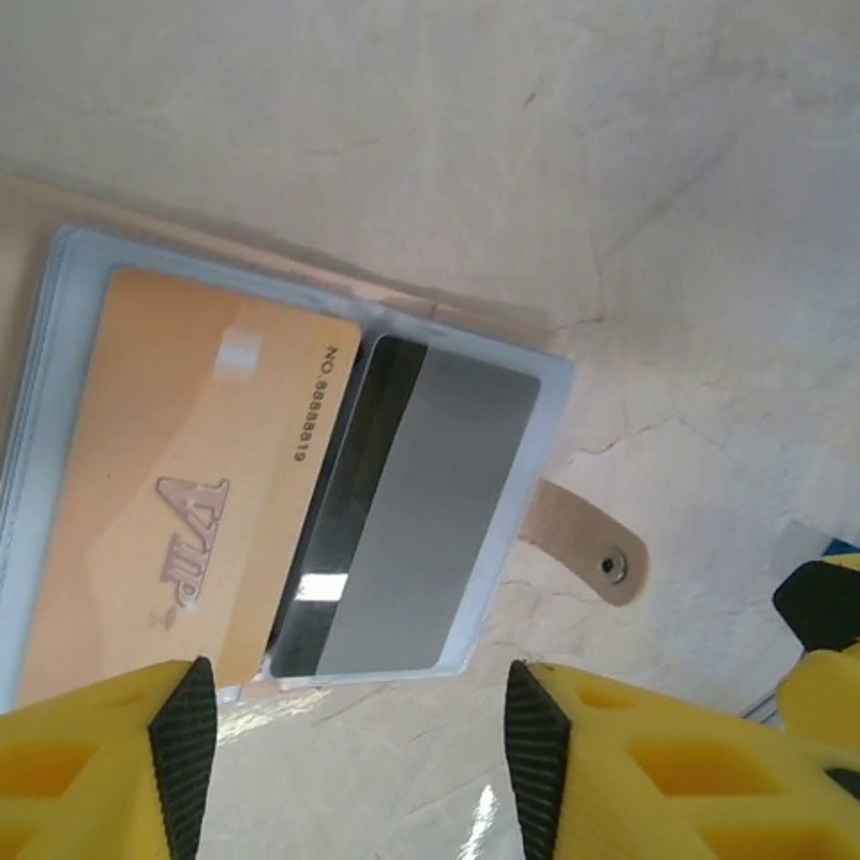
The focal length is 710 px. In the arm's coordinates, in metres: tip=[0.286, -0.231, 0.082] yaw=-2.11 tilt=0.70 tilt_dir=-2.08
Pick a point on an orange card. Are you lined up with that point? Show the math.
Orange card: pixel (169, 520)
Where the gripper would land if lowered vertically: (163, 524)
Offset right in the image ≈ 0.001 m
Offset up in the image ≈ 0.001 m
Image right, in the arm's axes = (cos(yaw), sin(yaw)) = (cos(-2.11), sin(-2.11)) = (-0.513, -0.858)
Image up, in the arm's axes = (-sin(yaw), cos(yaw)) = (0.858, -0.513)
Move = offset right · image right + offset up · image up = 0.001 · (-0.513, -0.858) + 0.001 · (0.858, -0.513) = (0.000, -0.001) m
Target = tip + move = (0.286, -0.231) + (0.000, -0.001) = (0.286, -0.232) m
Length of the move = √(0.000² + (-0.001)²) = 0.001 m
Lined up (within 0.02 m)? 0.001 < 0.02, so yes
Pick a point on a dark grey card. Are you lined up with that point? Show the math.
Dark grey card: pixel (420, 520)
Where the gripper would land if lowered vertically: (163, 524)
Offset right in the image ≈ 0.067 m
Offset up in the image ≈ -0.025 m
Image right, in the arm's axes = (cos(yaw), sin(yaw)) = (cos(-2.11), sin(-2.11)) = (-0.513, -0.858)
Image up, in the arm's axes = (-sin(yaw), cos(yaw)) = (0.858, -0.513)
Move = offset right · image right + offset up · image up = 0.067 · (-0.513, -0.858) + (-0.025) · (0.858, -0.513) = (-0.056, -0.045) m
Target = tip + move = (0.286, -0.231) + (-0.056, -0.045) = (0.230, -0.276) m
Length of the move = √((-0.056)² + (-0.045)²) = 0.072 m
Lined up (within 0.02 m)? 0.072 ≥ 0.02, so no
